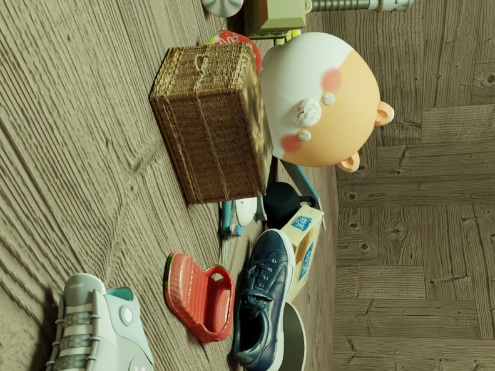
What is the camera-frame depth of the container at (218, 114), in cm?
76.2
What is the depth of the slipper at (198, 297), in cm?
81.4
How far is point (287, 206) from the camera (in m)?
1.266
